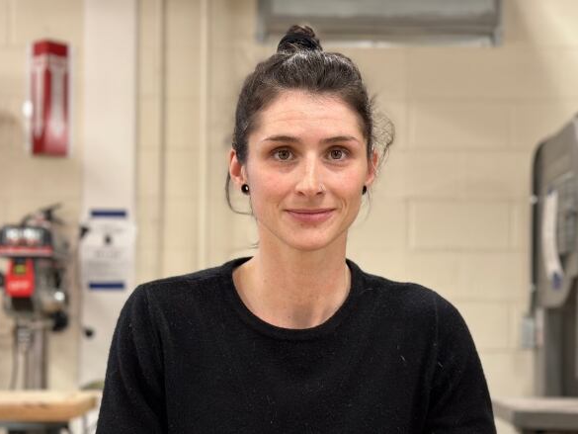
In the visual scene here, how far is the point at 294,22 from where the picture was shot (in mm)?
4023

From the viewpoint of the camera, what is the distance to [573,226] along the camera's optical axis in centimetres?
330

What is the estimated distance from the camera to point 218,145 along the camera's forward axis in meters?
4.10

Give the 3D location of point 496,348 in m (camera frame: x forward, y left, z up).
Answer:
(4.01, -0.82, -0.52)

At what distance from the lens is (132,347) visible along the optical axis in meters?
1.38

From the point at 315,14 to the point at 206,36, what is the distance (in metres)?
0.45

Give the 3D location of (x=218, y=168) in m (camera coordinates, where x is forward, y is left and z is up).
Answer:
(4.12, 0.28, 0.20)

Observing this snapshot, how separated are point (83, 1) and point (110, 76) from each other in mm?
325

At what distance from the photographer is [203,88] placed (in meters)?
4.04

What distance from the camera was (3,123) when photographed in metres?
4.13

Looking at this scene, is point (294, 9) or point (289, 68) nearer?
point (289, 68)

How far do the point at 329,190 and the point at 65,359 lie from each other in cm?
298

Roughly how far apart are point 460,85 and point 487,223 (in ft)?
1.85

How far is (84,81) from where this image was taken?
4.13 m

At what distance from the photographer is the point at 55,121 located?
408 cm

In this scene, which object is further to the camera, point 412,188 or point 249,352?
point 412,188

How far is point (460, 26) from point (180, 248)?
1.42 m

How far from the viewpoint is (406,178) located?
4.06 m

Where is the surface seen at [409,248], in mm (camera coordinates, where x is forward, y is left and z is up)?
(4065, -481, -126)

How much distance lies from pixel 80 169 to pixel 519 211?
176cm

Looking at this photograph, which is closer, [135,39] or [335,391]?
[335,391]
